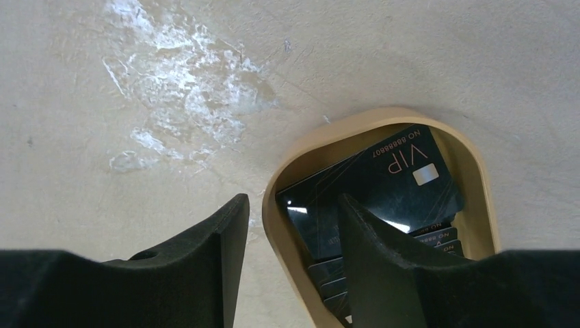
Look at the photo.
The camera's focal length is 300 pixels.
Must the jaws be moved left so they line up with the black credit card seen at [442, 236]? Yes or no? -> no
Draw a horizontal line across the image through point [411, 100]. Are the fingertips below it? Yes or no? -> yes
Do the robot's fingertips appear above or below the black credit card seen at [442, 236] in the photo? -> above
